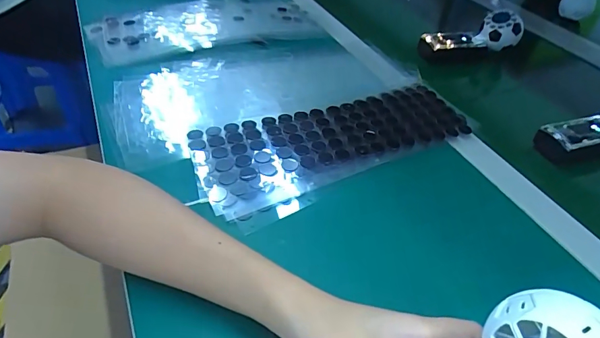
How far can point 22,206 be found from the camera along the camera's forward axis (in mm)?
283

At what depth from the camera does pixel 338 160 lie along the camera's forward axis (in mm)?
389

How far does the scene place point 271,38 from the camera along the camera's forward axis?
57.3 centimetres

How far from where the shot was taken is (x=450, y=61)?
0.574 m

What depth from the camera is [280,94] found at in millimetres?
476

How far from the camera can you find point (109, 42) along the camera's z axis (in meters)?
0.553

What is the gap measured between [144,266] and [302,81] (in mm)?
301

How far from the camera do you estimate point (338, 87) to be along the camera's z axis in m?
0.474

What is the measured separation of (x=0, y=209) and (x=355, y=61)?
42.1 centimetres

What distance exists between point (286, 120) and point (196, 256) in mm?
208

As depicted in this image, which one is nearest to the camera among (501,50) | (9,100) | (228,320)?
(228,320)

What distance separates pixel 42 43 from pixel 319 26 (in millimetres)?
846

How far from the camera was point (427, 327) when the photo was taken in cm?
21.6

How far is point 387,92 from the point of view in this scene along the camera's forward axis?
0.475 metres

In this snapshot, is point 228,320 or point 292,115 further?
point 292,115

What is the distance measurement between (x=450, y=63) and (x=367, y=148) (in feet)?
0.902

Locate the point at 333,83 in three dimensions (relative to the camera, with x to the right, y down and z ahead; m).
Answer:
(0.043, -0.109, 0.482)

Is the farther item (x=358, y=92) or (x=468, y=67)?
(x=468, y=67)

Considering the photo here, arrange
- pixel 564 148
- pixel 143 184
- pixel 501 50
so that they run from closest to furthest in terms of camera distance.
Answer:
pixel 143 184 < pixel 564 148 < pixel 501 50

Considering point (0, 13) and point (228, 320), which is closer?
point (228, 320)

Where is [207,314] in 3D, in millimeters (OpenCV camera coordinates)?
(-64, 102, 278)

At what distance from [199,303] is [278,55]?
1.228ft

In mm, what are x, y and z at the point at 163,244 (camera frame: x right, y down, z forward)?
(-96, 53, 279)
